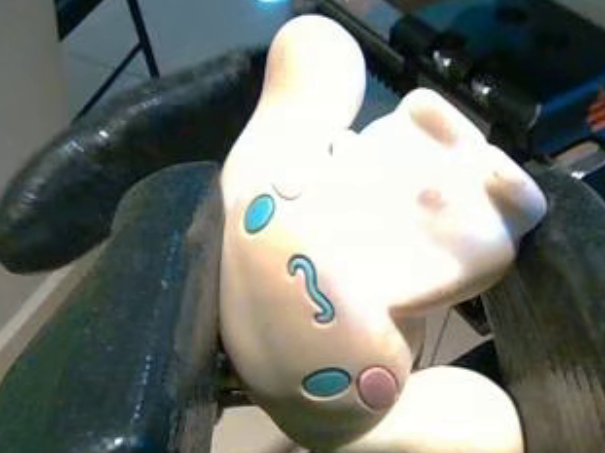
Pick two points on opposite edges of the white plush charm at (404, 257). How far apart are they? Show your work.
Real size ≈ 3.1 cm
Opposite edges: (224, 241), (509, 267)
Size in the image = √((509 - 224)² + (267 - 241)²) = 286 px
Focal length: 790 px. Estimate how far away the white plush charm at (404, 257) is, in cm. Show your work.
Depth = focal length × real size / size in the image = 790 × 3.1 / 286 = 8.6 cm
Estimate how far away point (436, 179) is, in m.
0.093
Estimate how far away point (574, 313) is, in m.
0.073
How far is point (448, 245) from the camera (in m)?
0.084
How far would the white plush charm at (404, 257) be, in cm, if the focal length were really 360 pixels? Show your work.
Depth = focal length × real size / size in the image = 360 × 3.1 / 286 = 3.9 cm
